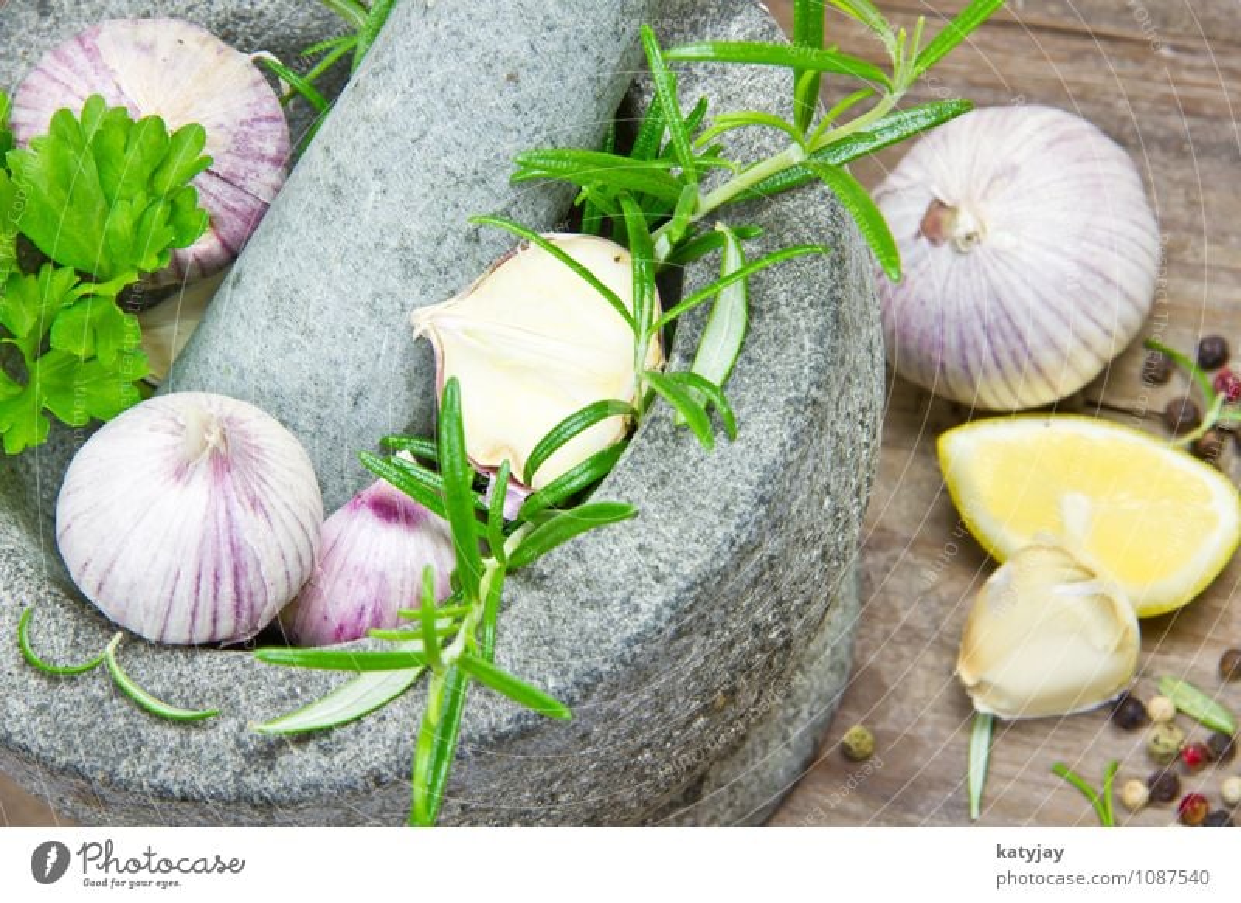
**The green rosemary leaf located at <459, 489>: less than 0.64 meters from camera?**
yep

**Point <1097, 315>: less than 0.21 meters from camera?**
nope

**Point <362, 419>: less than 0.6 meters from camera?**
yep

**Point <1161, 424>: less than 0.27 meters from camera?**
nope

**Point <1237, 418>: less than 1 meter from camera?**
yep

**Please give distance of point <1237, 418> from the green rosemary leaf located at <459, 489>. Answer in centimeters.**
approx. 16.1 centimeters

